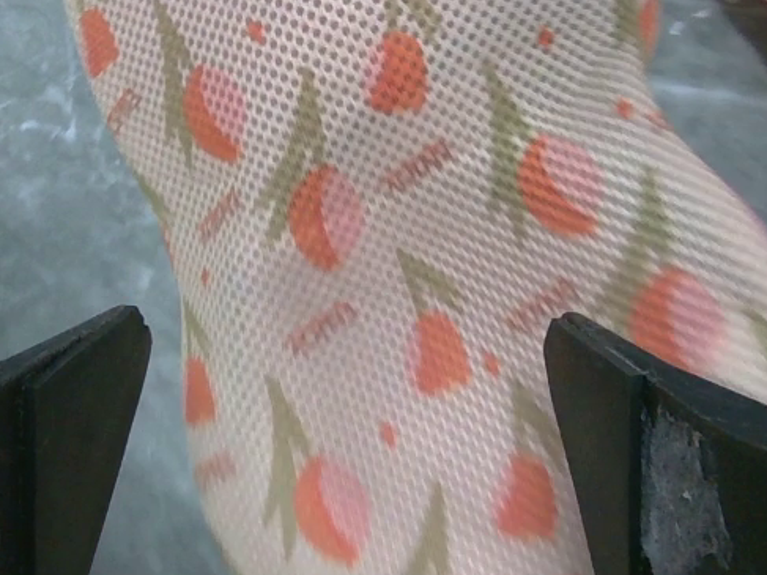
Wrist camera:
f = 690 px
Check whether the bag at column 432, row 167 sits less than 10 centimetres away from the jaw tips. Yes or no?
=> Yes
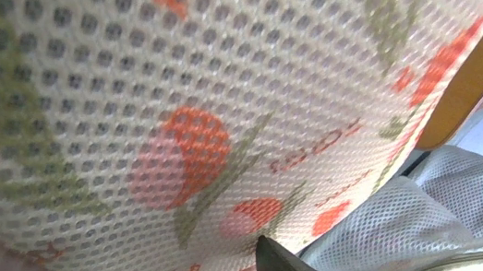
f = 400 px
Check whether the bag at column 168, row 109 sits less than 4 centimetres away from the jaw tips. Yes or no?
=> No
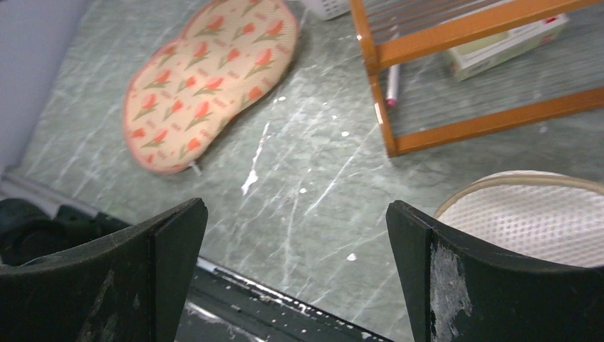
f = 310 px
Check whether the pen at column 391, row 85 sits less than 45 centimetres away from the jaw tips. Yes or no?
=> Yes
